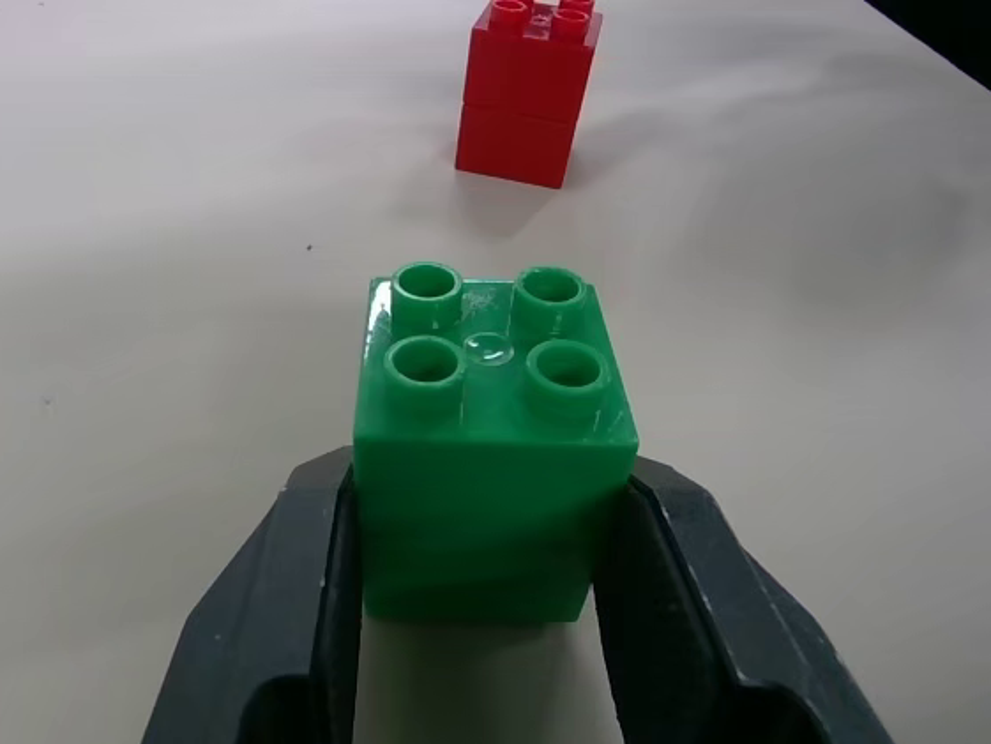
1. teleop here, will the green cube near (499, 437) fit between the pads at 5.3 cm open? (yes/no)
Yes.
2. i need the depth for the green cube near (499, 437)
7.7 cm.
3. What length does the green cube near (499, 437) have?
4.8 cm.
